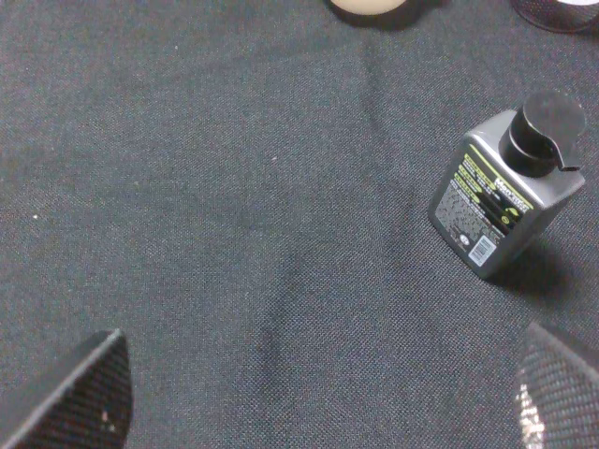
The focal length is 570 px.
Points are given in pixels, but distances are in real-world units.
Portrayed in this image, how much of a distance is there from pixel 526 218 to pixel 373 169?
13.3 centimetres

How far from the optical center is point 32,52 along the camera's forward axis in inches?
18.09

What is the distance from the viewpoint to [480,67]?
0.47 meters

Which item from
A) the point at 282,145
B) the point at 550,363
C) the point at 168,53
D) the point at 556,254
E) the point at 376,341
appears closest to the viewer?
the point at 550,363

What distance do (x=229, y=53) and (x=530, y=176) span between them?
0.884 ft

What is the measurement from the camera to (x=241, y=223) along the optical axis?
39.7cm

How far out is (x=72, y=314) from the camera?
36.4cm

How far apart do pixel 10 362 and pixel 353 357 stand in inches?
8.25

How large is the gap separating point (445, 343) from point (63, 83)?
0.34m

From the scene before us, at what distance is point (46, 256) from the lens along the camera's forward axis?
0.38m

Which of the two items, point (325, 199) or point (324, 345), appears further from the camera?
point (325, 199)

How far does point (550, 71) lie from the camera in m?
0.47

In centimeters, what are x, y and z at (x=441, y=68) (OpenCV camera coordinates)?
(11.2, -13.1, 46.8)

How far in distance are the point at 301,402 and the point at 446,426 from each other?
0.287ft

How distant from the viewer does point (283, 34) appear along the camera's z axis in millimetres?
479

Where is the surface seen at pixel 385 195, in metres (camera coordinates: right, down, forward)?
(0.058, -0.024, 0.411)

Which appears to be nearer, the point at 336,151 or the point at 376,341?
the point at 376,341

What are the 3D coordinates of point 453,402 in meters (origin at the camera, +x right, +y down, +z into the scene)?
(0.090, 0.106, 0.347)

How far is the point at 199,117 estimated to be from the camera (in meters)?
0.44

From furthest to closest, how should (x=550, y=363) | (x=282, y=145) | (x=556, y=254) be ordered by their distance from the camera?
(x=282, y=145)
(x=556, y=254)
(x=550, y=363)

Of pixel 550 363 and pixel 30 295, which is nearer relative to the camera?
pixel 550 363

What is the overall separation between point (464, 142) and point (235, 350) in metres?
0.19

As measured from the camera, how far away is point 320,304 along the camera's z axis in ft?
1.22
